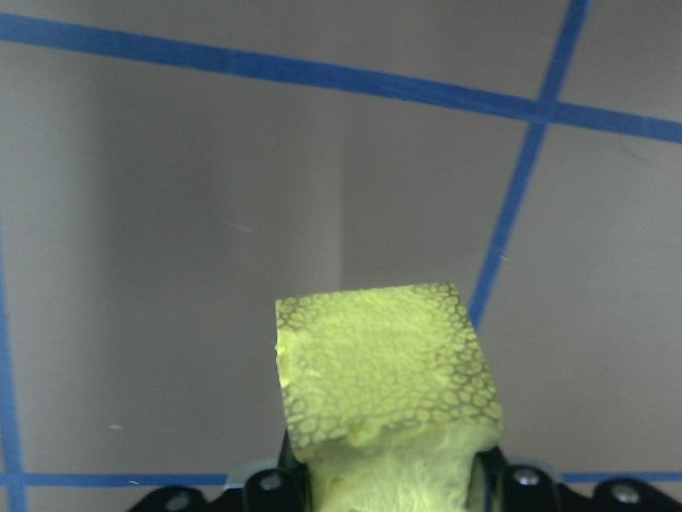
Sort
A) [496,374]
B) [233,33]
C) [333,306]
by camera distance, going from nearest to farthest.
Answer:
[333,306] < [233,33] < [496,374]

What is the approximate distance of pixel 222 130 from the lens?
21.4 cm

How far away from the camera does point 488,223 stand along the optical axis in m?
0.25

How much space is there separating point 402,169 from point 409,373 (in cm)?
11.7

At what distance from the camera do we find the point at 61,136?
206 mm

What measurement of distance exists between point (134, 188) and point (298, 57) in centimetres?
9.2

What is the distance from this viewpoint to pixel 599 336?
292 mm

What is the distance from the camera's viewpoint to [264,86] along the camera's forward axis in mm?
209

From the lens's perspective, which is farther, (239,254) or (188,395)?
(188,395)

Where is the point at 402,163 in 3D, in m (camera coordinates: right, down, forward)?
(0.026, -0.042, 0.231)

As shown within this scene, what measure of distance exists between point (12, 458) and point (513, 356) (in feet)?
0.95

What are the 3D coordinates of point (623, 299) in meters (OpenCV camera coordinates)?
(0.159, 0.027, 0.283)

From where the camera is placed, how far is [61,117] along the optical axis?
20.3 cm

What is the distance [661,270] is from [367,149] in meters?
0.18

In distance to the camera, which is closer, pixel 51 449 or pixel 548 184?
pixel 548 184

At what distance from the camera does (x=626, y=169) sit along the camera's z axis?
24.8 cm

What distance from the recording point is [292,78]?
0.686 feet

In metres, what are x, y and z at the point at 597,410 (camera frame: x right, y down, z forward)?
(0.162, 0.102, 0.318)

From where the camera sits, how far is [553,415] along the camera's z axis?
1.031ft

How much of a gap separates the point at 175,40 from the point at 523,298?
0.21 m

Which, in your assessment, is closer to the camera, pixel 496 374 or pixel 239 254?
pixel 239 254

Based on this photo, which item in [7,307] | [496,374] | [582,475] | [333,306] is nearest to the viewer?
[333,306]

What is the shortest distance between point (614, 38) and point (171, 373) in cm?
27.1
